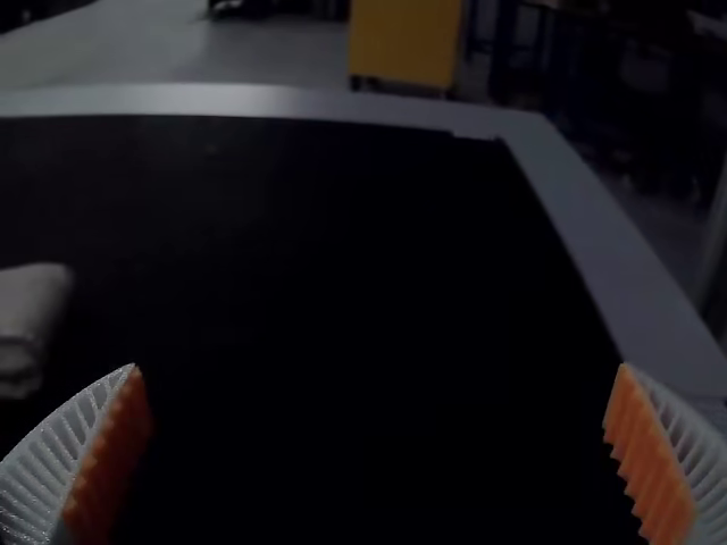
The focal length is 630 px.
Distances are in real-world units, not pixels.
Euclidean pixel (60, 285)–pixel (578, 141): 3.87 meters
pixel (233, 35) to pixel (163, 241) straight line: 5.32 meters
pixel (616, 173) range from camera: 3.69 meters
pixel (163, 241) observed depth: 0.53 meters
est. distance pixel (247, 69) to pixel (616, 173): 2.67 meters
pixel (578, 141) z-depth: 3.82 meters
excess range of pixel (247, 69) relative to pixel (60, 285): 3.81 meters
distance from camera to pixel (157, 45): 4.79 meters
